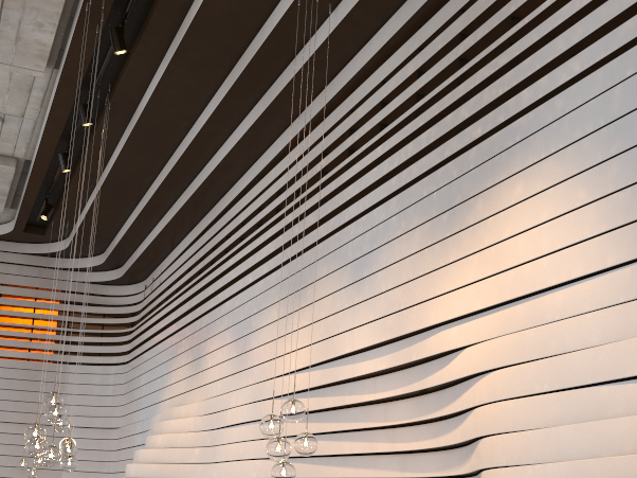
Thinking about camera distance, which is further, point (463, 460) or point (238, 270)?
point (238, 270)

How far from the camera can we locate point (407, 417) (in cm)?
648

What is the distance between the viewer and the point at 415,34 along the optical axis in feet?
23.1

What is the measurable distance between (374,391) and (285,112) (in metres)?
3.29

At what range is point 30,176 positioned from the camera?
12.7 metres

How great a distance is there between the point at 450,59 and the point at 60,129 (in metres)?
6.11

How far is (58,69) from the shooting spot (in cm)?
1001

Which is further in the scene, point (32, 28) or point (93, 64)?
point (93, 64)

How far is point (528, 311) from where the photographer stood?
16.4 feet

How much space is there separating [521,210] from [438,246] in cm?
89

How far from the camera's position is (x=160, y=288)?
14.2 meters

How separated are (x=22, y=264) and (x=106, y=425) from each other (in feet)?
10.5

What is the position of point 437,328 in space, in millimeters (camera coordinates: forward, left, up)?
(5899, -749, -563)

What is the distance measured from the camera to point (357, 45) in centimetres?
772

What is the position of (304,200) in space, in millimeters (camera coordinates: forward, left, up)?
(8695, 135, 349)

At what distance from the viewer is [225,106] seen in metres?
9.39

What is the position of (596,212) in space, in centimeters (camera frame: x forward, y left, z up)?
(459, -134, 12)

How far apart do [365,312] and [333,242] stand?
97 centimetres

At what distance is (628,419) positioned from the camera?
393cm

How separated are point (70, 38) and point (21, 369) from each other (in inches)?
319

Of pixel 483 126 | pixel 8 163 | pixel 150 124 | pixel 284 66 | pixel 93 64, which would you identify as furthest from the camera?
pixel 8 163

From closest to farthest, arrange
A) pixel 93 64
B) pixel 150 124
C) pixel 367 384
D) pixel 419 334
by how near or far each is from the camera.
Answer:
pixel 419 334 → pixel 367 384 → pixel 93 64 → pixel 150 124

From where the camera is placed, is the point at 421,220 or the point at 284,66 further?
the point at 284,66
